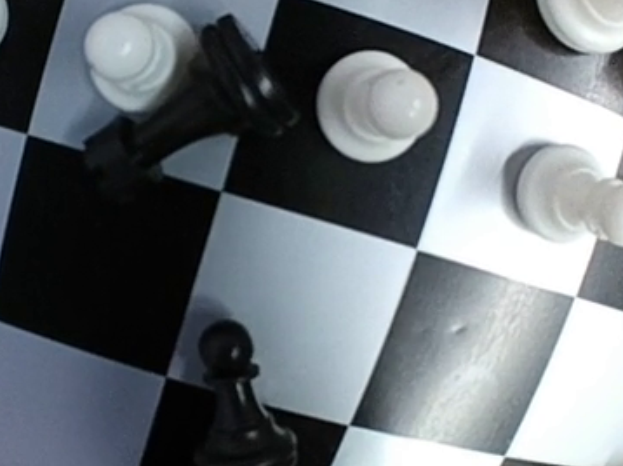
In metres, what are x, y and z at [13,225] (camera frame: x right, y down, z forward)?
(-0.047, -0.001, 0.086)

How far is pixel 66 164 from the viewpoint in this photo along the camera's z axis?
0.09m

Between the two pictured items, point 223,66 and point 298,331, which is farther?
point 298,331

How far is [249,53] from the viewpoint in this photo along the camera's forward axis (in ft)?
0.23

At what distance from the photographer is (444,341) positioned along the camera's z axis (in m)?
0.10

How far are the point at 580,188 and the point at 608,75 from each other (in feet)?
0.08

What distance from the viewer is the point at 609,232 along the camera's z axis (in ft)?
0.24

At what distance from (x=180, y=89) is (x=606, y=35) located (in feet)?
0.21

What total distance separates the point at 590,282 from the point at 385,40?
0.06 meters

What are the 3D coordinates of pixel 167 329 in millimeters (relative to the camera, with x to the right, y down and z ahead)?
(-22, 15, 91)

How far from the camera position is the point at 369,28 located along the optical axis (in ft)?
0.28

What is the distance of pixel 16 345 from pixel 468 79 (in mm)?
85

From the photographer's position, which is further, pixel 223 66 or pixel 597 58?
pixel 597 58

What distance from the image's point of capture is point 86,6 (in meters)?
0.08

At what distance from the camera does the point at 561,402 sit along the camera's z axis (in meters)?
0.10

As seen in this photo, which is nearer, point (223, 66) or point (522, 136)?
point (223, 66)

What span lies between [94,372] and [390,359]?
48mm

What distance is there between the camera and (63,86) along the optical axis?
0.08 metres

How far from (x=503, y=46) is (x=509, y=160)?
0.71 inches

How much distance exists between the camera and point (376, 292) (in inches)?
3.69

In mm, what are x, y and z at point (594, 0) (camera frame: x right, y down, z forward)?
(44, -33, 79)
